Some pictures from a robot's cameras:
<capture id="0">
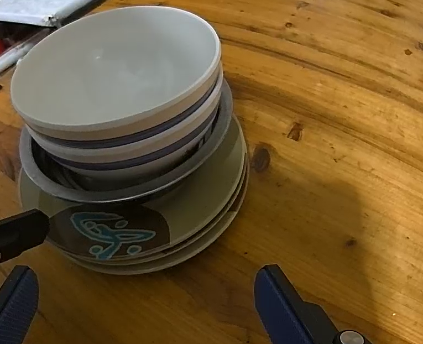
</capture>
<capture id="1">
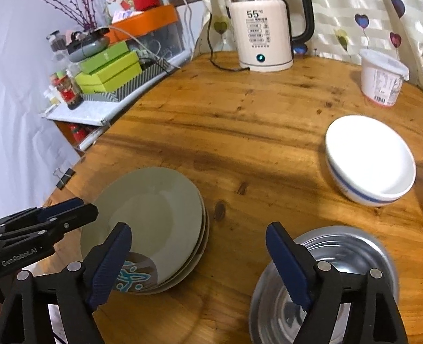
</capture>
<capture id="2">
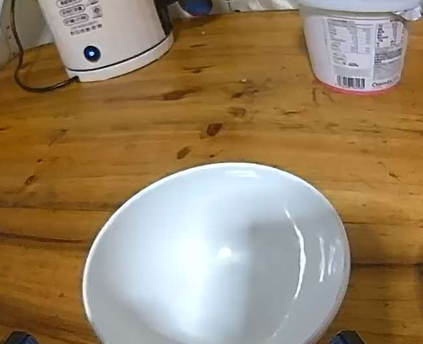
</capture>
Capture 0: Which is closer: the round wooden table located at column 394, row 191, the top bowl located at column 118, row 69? The top bowl.
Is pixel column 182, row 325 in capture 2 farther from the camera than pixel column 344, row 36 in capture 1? No.
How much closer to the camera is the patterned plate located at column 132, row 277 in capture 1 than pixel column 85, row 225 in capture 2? 4.9 in.
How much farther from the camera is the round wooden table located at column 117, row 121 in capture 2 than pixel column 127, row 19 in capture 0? 7.3 in.
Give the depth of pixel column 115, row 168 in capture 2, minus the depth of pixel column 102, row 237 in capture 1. 4.8 in.
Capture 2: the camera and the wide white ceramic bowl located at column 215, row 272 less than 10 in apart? Yes.
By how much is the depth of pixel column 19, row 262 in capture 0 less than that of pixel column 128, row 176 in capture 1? 1.6 in.
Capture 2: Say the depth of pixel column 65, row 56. 18.1 in.
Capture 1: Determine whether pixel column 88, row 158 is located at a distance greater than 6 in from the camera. Yes.
